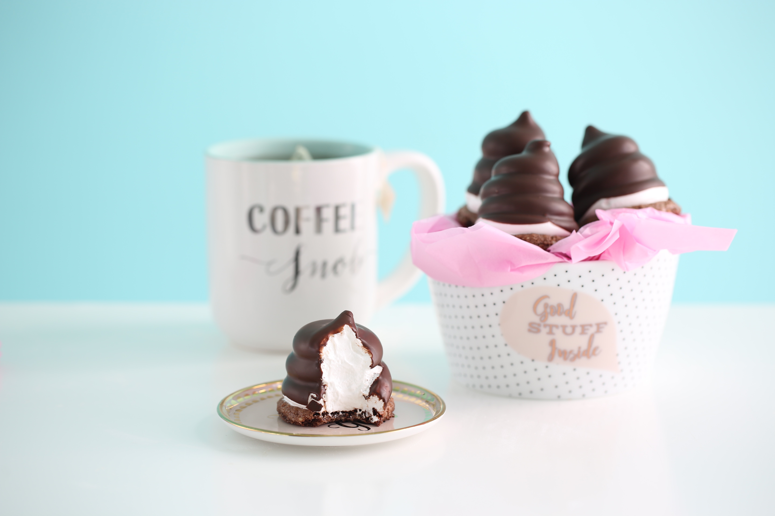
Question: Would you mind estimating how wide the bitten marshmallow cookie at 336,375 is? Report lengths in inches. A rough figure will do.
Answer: 2 inches

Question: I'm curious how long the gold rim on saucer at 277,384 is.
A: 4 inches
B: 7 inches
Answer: A

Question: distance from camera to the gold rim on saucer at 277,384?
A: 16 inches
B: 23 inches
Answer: B

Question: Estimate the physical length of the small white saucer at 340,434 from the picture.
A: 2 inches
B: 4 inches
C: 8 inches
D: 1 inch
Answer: B

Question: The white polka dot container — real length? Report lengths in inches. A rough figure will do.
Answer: 4 inches

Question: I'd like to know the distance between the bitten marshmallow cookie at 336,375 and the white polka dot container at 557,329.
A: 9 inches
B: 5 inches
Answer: B

